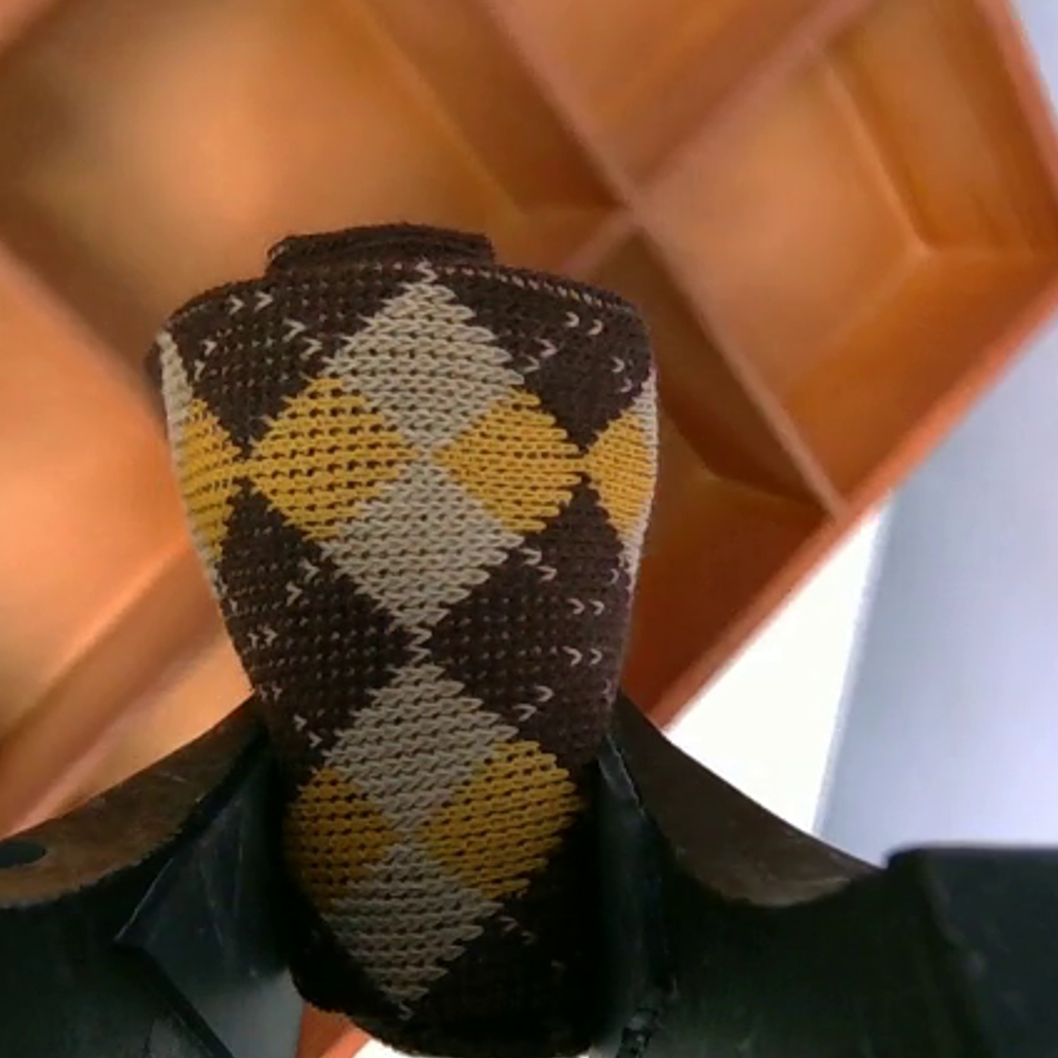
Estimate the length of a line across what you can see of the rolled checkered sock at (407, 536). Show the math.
True span ≈ 8.2 cm
Endpoints: (407, 228), (407, 1029)
Span in the image = 1029 - 228 = 801 px
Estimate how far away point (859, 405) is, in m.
0.231
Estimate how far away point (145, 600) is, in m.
0.200
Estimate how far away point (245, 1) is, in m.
0.179
